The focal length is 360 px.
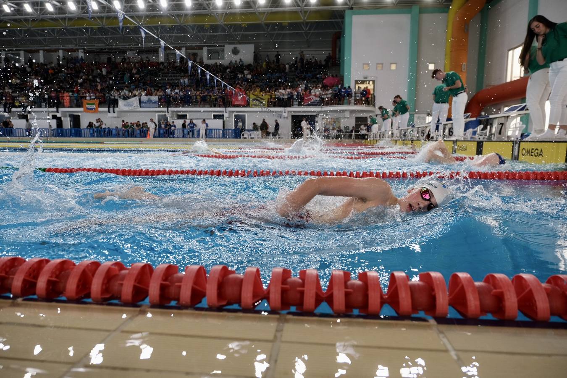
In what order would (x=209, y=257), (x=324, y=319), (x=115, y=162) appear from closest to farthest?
1. (x=324, y=319)
2. (x=209, y=257)
3. (x=115, y=162)

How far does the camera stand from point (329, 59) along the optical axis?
82.1ft

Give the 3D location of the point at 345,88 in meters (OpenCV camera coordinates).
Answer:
(3.51, -5.65, 20.48)

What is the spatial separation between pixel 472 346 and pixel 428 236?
1580mm

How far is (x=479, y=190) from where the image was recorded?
4.21 m

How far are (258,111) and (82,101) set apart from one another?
37.1ft

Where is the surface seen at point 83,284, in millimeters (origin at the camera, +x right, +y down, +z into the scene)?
(-798, 379, 1453)

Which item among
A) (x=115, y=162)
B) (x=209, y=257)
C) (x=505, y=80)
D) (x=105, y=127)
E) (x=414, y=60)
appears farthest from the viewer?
(x=105, y=127)

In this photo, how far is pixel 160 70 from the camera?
26062 millimetres

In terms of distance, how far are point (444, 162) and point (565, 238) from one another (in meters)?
4.29

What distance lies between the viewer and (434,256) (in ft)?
7.41

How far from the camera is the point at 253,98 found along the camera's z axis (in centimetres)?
2252

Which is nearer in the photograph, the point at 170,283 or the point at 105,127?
the point at 170,283

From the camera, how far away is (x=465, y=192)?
4.17 m

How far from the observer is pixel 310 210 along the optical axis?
2990 mm

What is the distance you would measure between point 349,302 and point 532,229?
213 centimetres

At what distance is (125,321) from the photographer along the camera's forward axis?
121 cm

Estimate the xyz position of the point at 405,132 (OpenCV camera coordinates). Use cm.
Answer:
(422, -194, 1255)

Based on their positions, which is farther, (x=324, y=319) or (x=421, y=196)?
(x=421, y=196)

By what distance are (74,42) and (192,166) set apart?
26.6 meters

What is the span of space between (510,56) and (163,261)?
60.5ft

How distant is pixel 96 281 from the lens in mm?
1388

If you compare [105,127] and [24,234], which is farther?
[105,127]
